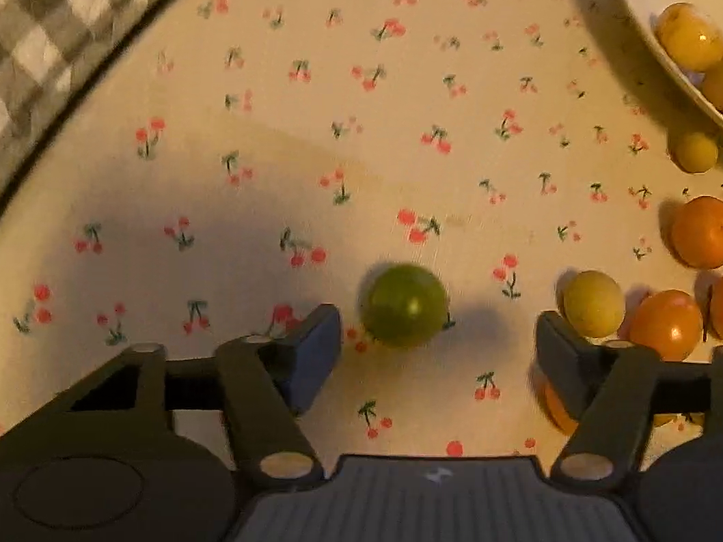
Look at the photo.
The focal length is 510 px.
For the green fruit near column 405, row 308 to have a larger x coordinate than the small yellow fruit near column 693, row 151, which way must the x-axis increase across the image: left or right? left
If air were blown at the small yellow fruit near column 693, row 151 from the photo's middle outward, which way would the small yellow fruit near column 693, row 151 be pushed, left or right? right
If you crop this photo a little at a time from the bottom edge, which of the green fruit near column 405, row 308 or the small yellow fruit near column 693, row 151 gets cut off first? the green fruit
Imagine walking toward the camera from a point far beyond both objects along its line of sight. Which would you reach second, the small yellow fruit near column 693, row 151 or the green fruit near column 405, row 308? the green fruit
